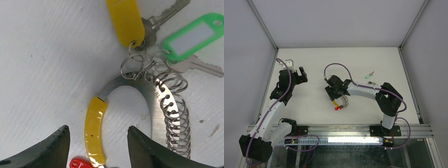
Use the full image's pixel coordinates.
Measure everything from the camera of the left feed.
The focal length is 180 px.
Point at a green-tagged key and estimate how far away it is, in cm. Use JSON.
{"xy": [194, 35], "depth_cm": 13.9}
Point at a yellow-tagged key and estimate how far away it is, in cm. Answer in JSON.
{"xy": [125, 19], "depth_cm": 14.3}
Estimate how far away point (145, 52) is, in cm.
15.3
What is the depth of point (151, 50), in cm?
15.2
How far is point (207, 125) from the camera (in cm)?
17.0
